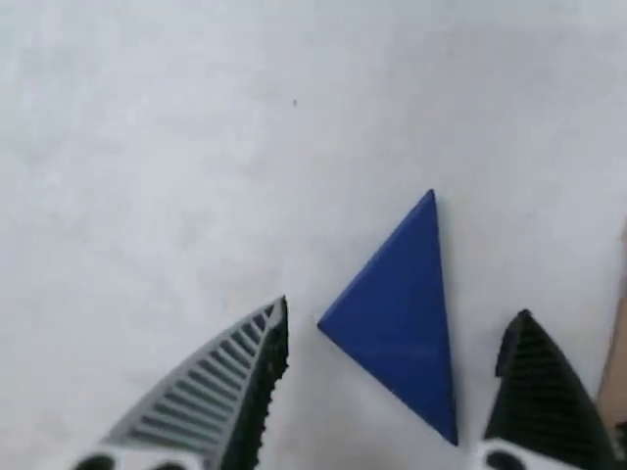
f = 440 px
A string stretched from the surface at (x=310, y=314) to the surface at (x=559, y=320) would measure 0.066 metres.
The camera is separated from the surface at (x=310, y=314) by 0.127 metres.
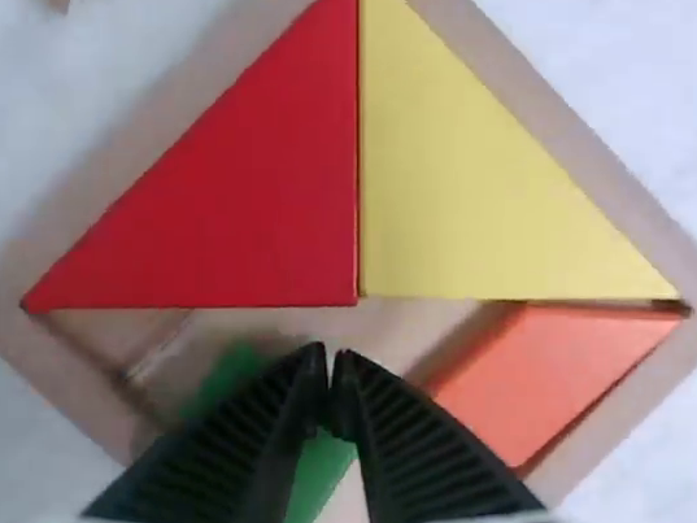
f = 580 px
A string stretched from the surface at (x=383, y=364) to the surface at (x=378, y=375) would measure 0.017 metres.
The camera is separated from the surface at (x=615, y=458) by 0.139 metres.
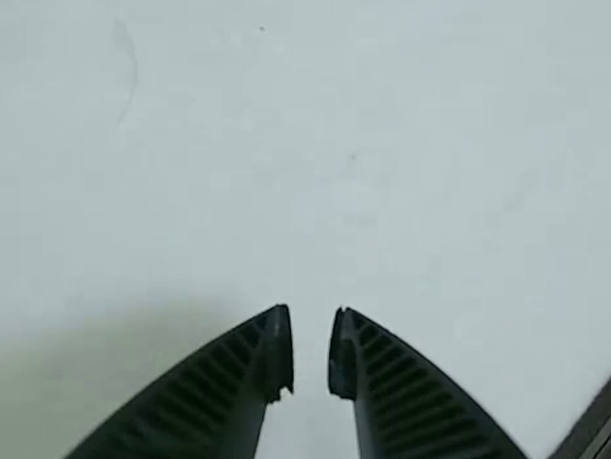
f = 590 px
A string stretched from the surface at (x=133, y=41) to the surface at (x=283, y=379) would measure 0.087 metres.
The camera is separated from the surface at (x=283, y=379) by 0.122 metres.
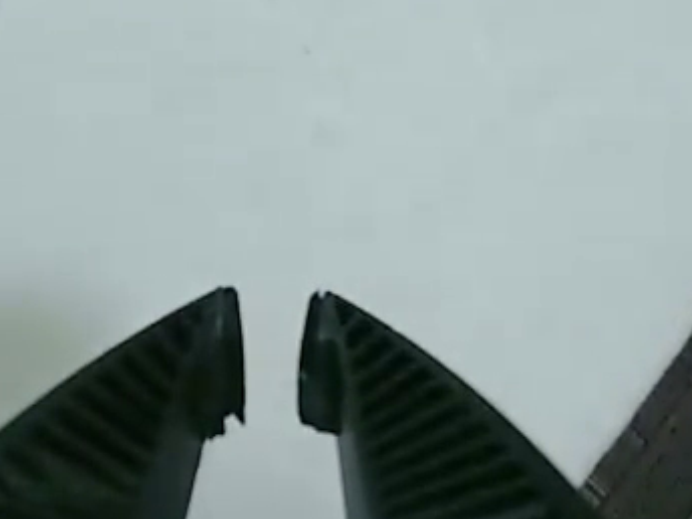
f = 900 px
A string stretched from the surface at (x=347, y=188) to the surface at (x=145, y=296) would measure 0.044 metres.
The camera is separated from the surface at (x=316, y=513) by 0.184 metres.
